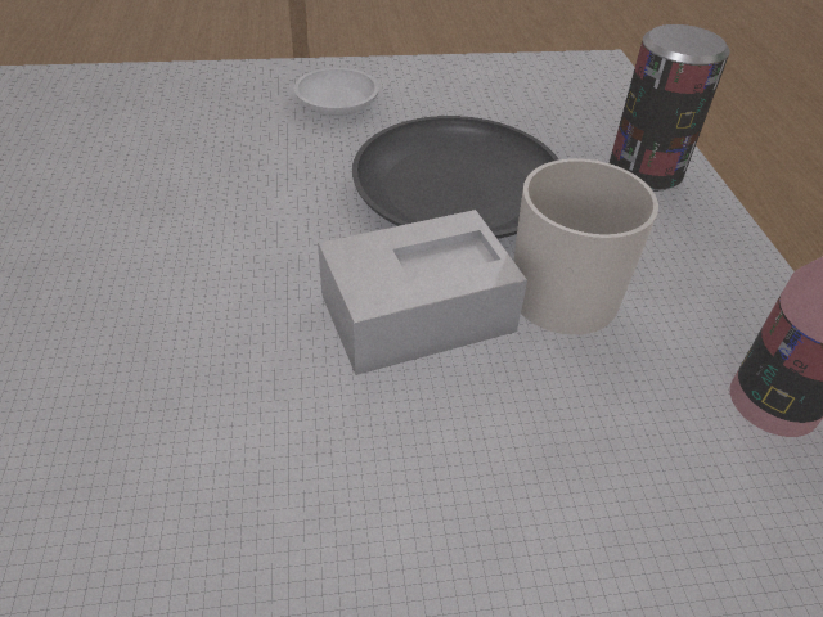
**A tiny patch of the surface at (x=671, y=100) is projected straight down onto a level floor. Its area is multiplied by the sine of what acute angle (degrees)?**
0

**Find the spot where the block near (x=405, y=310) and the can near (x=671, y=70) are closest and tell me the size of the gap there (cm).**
17.7

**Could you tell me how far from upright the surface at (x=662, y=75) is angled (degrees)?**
0

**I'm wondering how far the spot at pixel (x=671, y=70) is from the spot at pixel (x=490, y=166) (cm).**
16.7

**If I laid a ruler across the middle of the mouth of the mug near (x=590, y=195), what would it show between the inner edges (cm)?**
7.9

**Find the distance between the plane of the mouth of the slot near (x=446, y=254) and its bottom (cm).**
0.7

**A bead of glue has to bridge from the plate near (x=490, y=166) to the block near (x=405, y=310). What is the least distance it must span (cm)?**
0.6

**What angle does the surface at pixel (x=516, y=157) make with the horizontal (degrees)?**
21

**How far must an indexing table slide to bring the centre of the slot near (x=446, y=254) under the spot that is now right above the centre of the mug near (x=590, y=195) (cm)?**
9.1

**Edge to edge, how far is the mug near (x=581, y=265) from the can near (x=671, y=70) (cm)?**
8.3

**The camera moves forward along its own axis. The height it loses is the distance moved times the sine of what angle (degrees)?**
45

